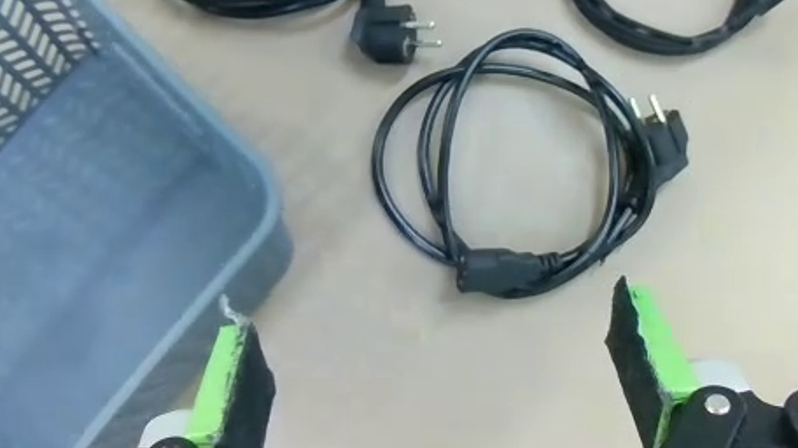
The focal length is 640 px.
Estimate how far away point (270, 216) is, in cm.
24.0
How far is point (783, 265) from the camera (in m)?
0.391
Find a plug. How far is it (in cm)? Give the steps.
Pixel: (384, 32)
Endpoints: (369, 57), (411, 7)
Size in pixels = √((411 − 369)² + (57 − 7)²) = 65 px
True size ≈ 4.0 cm
Distance = focal length × true size ÷ size in pixels = 640 × 4.0 ÷ 65 = 39.4 cm
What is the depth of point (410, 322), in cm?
35.7
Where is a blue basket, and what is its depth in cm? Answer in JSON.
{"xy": [76, 210], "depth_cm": 34.8}
